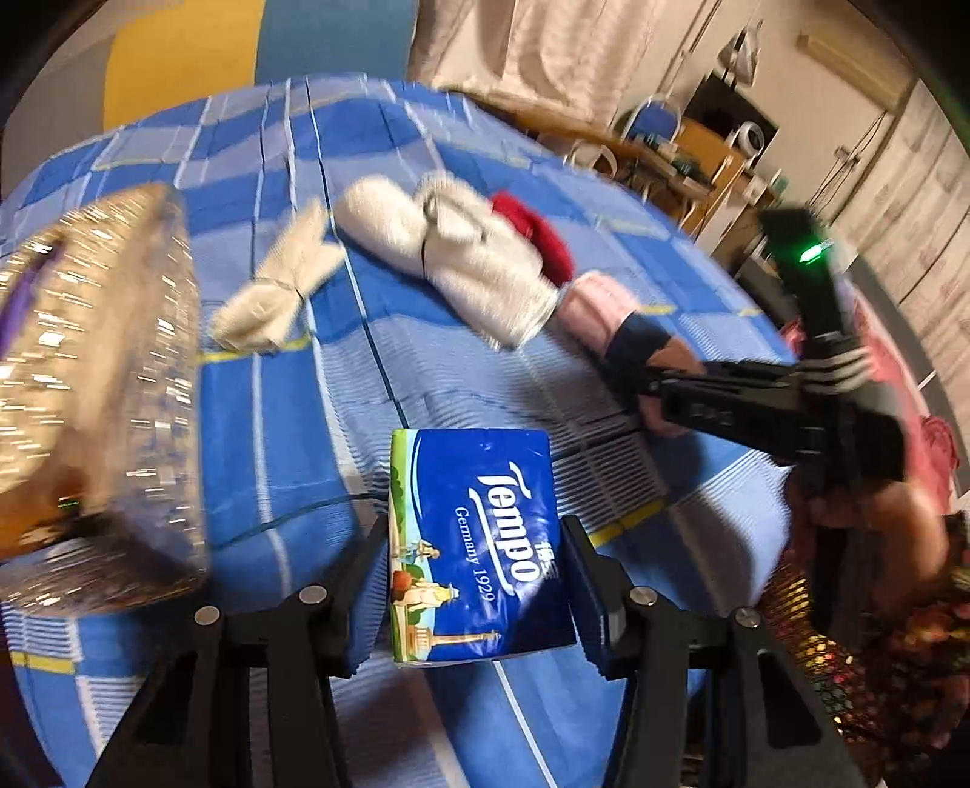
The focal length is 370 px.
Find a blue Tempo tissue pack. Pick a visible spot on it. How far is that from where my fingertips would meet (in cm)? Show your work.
Where the fingertips would meet: pixel (475, 520), depth ≈ 13.1 cm
Blue Tempo tissue pack: pixel (479, 546), depth ≈ 10.2 cm
Ahead = object depth - fingertip depth = 10.2 - 13.1 = -2.9 cm
Right of the fingertips ≈ 0.1 cm
Down from the fingertips ≈ 0.0 cm
Distance = √(ahead² + right² + down²) = √((-2.9)² + 0.1² + 0.0²) = 2.9 cm
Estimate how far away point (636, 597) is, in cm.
7.4
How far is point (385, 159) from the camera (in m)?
0.355
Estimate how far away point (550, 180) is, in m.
0.437
